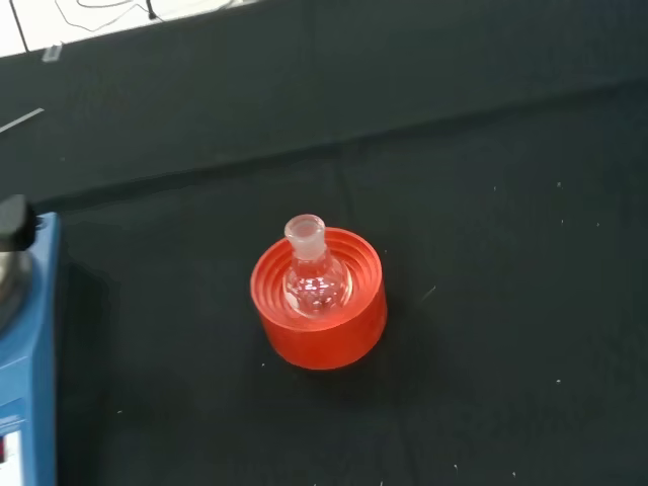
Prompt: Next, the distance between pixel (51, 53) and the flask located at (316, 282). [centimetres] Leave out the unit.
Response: 60.6

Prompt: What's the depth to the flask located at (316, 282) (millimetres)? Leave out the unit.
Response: 424

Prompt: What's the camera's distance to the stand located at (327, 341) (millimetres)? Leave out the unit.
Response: 415

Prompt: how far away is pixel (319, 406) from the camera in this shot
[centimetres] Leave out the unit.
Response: 42.2

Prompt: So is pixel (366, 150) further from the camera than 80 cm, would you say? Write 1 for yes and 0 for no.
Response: 0

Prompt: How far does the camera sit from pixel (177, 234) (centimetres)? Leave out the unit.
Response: 55.7

